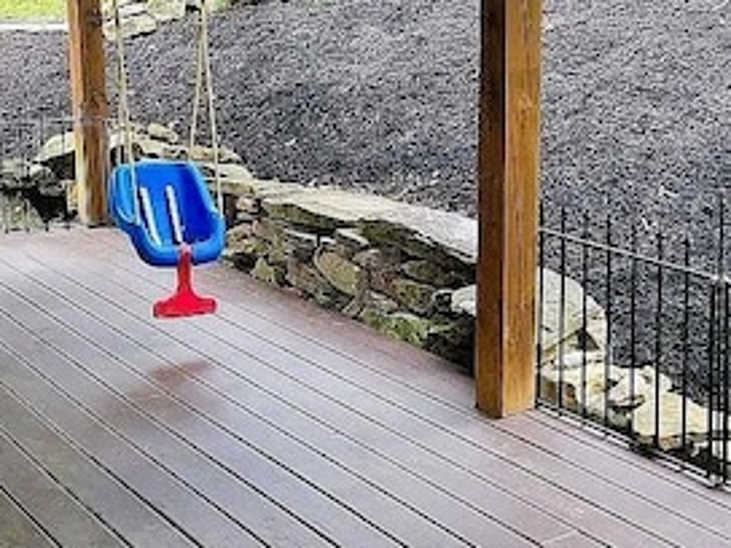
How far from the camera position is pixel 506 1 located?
3.52 metres

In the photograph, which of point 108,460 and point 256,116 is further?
point 256,116

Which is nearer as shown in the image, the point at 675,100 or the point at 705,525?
the point at 705,525

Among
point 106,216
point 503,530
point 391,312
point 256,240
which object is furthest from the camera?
point 106,216

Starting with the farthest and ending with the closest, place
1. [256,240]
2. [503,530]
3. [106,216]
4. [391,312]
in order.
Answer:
[106,216]
[256,240]
[391,312]
[503,530]

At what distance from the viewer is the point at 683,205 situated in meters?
5.14

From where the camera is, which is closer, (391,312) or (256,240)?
(391,312)

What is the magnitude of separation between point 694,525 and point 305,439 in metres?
1.15

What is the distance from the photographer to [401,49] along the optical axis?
7.32m

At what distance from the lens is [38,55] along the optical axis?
29.4 ft

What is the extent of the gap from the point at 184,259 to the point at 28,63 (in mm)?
4939

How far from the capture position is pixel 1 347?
14.8ft

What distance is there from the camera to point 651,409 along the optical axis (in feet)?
12.0

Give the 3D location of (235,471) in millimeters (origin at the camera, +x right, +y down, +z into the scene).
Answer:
(-350, 531, 3387)

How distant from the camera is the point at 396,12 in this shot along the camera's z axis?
25.8 ft

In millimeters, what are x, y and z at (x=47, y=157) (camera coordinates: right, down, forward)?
(-1813, -672, 7067)

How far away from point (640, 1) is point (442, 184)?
2.04 meters

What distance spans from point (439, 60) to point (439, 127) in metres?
0.81

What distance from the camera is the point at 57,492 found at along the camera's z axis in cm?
327

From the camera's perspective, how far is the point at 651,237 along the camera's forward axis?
494 centimetres

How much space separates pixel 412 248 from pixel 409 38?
10.8 feet

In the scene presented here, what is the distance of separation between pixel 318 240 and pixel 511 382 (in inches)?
56.4

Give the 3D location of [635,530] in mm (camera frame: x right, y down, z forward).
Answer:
(647, 610, 2965)
